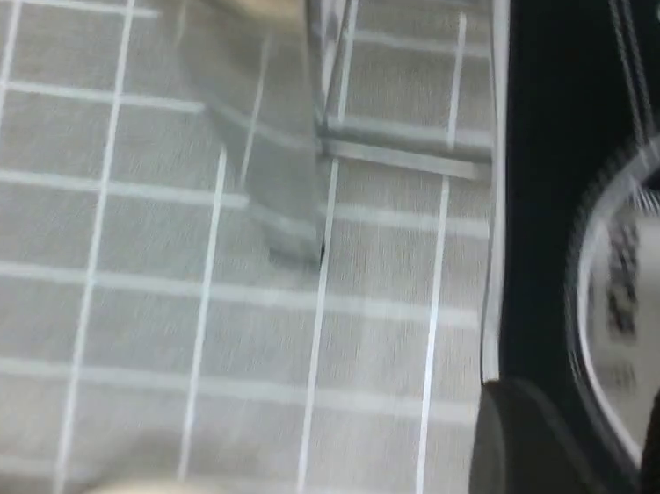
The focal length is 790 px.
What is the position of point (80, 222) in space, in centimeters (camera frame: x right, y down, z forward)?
(-10.6, -1.0, 33.2)

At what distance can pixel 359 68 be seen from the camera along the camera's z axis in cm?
34.9

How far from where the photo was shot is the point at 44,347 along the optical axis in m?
0.323

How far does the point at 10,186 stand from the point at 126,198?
5.0 centimetres

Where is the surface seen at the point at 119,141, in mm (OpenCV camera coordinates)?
(-91, -46, 338)

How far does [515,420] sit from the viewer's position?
104 mm

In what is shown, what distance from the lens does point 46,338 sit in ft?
1.062

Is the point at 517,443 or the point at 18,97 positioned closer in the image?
the point at 517,443

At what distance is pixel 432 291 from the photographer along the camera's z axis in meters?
0.335

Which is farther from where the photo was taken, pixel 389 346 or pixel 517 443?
pixel 389 346

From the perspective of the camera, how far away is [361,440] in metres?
0.324

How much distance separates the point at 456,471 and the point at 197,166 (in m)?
0.166

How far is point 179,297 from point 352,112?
4.30 inches

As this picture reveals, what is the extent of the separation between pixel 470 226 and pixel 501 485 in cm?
25.0

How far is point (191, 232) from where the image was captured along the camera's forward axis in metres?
0.334

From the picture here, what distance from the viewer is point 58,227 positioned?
0.331m

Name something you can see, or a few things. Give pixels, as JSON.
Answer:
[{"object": "racked sneaker", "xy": [555, 186]}, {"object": "shoe rack", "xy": [266, 151]}]
